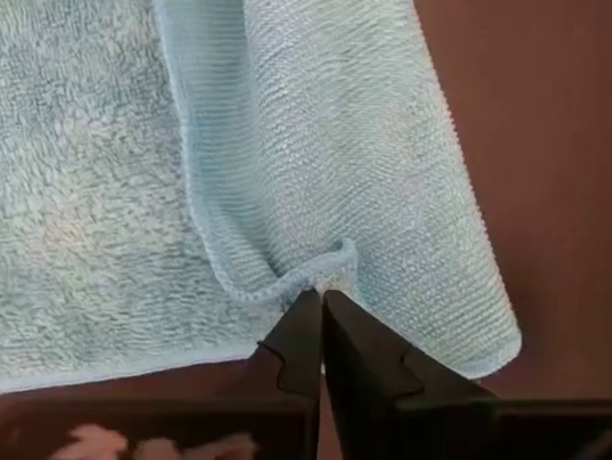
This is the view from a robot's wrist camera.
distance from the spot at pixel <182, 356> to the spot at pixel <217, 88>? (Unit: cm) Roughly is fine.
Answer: 9 centimeters
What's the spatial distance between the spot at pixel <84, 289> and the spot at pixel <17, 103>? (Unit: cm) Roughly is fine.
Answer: 7 centimeters
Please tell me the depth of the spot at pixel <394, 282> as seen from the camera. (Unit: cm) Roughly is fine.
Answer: 12 centimeters
